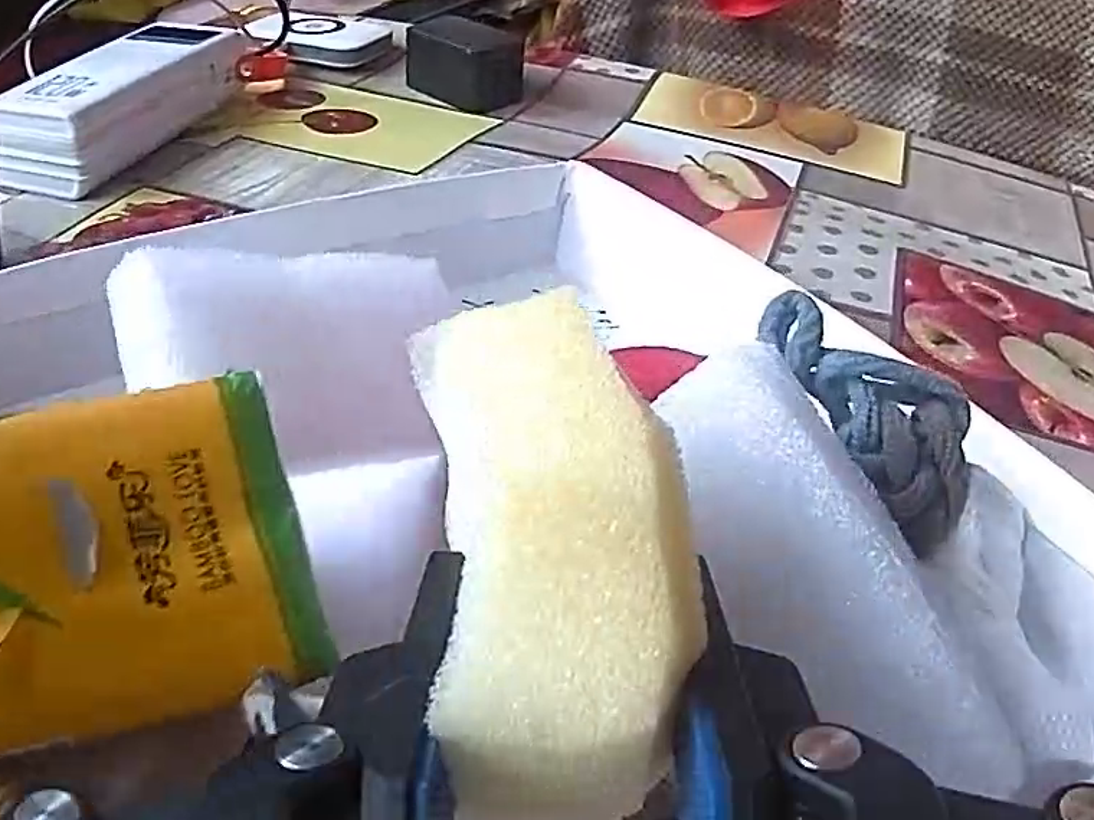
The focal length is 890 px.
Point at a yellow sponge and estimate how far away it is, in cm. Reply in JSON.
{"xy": [564, 528], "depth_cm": 9.2}
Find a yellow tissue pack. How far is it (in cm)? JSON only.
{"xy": [89, 543], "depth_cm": 11.7}
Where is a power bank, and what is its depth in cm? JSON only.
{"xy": [118, 97], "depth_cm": 35.5}
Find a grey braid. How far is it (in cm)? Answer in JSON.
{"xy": [896, 442], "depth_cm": 17.2}
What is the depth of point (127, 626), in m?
0.116
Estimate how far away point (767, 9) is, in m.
0.604
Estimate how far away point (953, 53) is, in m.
0.584
